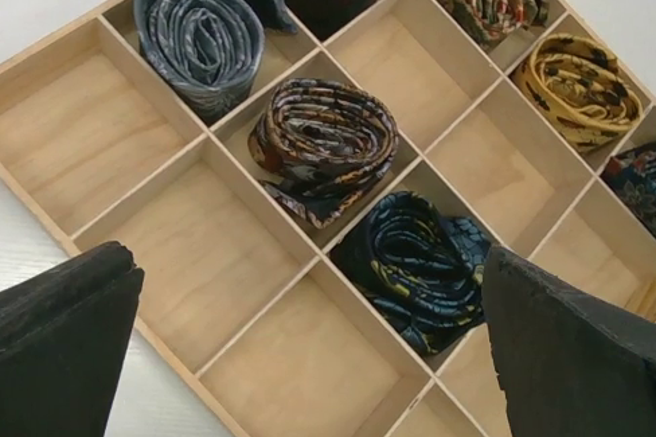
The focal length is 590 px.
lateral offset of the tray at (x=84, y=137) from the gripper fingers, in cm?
left: 16.2

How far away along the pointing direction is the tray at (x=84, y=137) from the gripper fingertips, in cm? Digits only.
19.4

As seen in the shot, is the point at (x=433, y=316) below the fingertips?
yes

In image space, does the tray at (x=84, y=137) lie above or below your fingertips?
above

